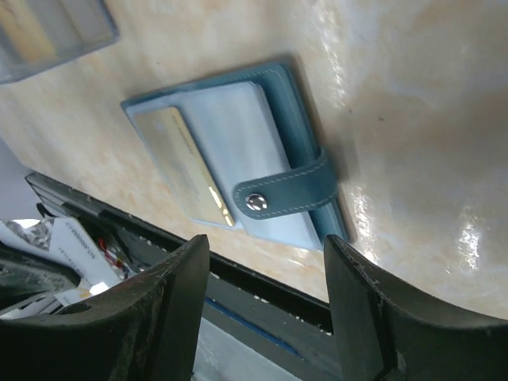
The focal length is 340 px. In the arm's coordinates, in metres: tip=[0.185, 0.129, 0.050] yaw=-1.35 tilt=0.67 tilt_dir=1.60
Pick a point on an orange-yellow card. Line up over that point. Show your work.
Orange-yellow card: pixel (185, 167)
Spot straight below the gripper: (287, 219)
Offset right in the image ≈ -0.090 m
Offset up in the image ≈ -0.022 m, after correcting for the viewing angle (in raw pixels, the point is above the landing spot)
Image right, in the arm's axes = (cos(yaw), sin(yaw)) = (cos(-1.35), sin(-1.35)) = (0.219, -0.976)
Image up, in the arm's axes = (-sin(yaw), cos(yaw)) = (0.976, 0.219)
Move = offset right × image right + offset up × image up = -0.090 × (0.219, -0.976) + (-0.022) × (0.976, 0.219) = (-0.041, 0.083) m
New position = tip + move = (0.185, 0.129) + (-0.041, 0.083) = (0.144, 0.212) m
Length of the move = √((-0.041)² + 0.083²) = 0.093 m
Lined up before the move (within 0.02 m)? 0.093 ≥ 0.02, so no
